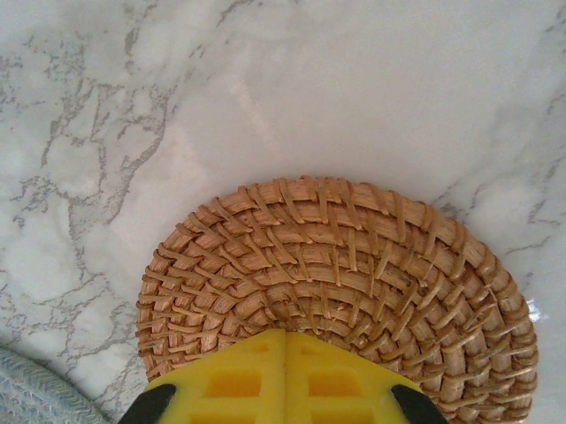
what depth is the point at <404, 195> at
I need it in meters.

0.078 m

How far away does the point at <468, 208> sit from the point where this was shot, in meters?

0.076 m

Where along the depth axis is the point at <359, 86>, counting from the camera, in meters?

0.072 m

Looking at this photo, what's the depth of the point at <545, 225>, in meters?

0.074 m

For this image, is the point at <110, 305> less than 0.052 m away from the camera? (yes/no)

No

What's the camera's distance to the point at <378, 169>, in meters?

0.077 m

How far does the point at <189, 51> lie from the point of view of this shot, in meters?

0.076 m

